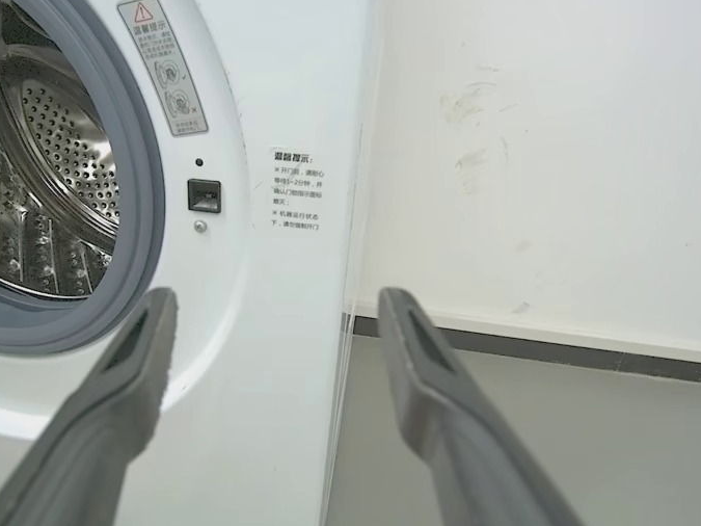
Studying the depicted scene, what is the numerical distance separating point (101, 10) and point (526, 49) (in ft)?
2.28

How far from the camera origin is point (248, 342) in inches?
14.07

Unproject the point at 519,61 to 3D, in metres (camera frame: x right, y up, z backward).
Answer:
(0.254, 0.308, -0.830)

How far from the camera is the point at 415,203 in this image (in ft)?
3.10

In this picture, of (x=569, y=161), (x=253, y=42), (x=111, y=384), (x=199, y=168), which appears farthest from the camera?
(x=569, y=161)

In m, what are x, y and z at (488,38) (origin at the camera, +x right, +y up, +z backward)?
(0.206, 0.341, -0.821)

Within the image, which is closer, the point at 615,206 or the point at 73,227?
the point at 73,227

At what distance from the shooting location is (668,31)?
2.600 feet

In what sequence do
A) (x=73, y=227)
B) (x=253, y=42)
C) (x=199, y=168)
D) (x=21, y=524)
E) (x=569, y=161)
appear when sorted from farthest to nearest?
(x=569, y=161) → (x=73, y=227) → (x=199, y=168) → (x=253, y=42) → (x=21, y=524)

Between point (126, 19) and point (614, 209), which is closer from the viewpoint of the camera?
point (126, 19)

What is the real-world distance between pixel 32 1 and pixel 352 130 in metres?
0.21

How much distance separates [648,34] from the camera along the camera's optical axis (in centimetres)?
79.7

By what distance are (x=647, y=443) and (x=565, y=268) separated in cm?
30.5

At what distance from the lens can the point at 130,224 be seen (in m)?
0.34

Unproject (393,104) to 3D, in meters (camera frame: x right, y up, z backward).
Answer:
(0.067, 0.264, -0.874)

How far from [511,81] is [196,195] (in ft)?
2.17

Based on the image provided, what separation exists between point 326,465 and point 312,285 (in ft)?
0.55

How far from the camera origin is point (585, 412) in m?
0.92

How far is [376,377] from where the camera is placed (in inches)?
37.03

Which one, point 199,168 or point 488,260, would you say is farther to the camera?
point 488,260

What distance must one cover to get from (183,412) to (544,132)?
2.378ft

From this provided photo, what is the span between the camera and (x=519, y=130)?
87.2 cm

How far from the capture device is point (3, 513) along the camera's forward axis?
0.188 ft
